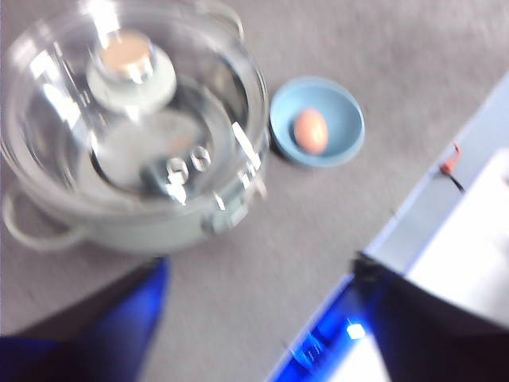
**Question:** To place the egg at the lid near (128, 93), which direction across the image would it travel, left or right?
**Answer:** left

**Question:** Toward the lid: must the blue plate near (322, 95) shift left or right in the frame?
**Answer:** left

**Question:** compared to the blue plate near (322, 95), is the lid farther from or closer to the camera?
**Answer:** closer

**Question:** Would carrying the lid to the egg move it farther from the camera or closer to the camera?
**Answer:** farther

